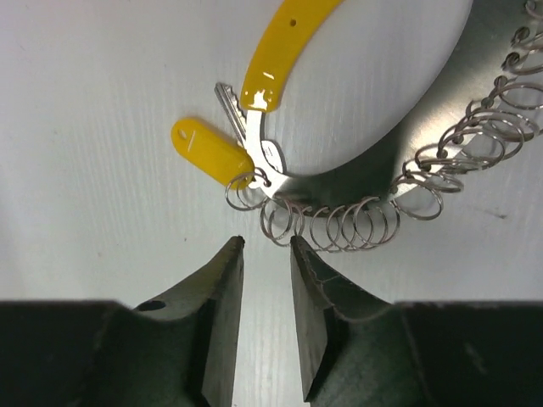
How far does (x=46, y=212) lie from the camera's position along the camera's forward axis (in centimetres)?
22.2

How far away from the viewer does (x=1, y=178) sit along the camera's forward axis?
0.732ft

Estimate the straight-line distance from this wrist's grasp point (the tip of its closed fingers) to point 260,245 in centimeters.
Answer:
3.2

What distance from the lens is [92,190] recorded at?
0.203m

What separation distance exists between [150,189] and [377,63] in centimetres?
13.5

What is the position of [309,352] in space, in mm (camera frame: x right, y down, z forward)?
(10, 38, 85)

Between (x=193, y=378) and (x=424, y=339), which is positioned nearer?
(x=424, y=339)

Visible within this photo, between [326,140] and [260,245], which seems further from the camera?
[260,245]

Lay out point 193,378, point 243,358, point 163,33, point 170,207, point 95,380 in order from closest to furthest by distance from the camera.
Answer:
point 95,380, point 193,378, point 163,33, point 170,207, point 243,358

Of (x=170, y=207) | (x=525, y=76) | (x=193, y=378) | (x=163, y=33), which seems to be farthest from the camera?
(x=170, y=207)

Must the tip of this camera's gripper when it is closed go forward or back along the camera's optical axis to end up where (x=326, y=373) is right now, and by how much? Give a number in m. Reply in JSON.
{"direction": "back", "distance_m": 0.084}

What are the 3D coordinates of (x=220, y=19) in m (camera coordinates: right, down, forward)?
(-0.023, -0.083, 0.146)

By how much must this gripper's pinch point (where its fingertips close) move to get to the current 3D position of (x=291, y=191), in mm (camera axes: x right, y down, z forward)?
(12, -23, 15)

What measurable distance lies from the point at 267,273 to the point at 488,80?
135mm

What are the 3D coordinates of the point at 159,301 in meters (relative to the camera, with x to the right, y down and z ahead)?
(-0.026, 0.023, 0.077)

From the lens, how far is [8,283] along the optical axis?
263 mm

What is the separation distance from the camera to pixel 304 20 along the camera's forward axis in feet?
0.445

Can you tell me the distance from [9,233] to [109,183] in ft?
0.360

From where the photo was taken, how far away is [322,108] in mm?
147

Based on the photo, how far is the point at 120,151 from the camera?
186 millimetres

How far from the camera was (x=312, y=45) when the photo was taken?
13.9 cm

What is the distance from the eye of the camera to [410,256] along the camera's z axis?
0.158 m

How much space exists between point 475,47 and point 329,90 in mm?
56

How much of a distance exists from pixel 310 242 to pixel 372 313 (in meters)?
0.104

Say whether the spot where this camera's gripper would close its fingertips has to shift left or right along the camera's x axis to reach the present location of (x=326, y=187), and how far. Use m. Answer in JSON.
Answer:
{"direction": "right", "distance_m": 0.028}

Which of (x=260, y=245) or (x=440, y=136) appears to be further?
(x=260, y=245)
